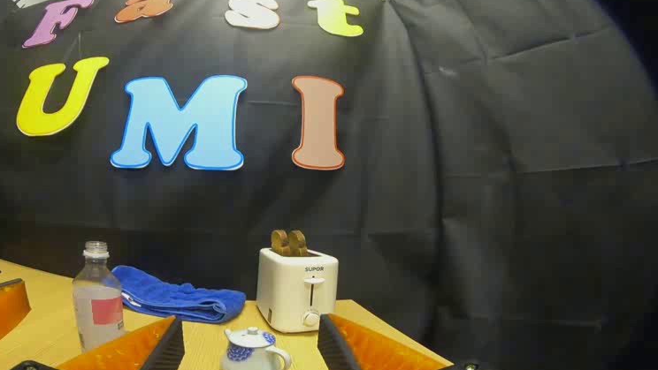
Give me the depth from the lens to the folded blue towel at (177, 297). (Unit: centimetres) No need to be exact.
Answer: 51
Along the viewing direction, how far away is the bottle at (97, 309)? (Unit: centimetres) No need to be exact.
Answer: 19
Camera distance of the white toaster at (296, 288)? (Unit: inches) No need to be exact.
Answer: 19
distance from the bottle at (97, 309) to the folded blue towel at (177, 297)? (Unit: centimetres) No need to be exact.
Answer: 37
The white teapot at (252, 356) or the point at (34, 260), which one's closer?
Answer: white teapot at (252, 356)
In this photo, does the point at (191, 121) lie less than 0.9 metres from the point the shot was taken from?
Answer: yes
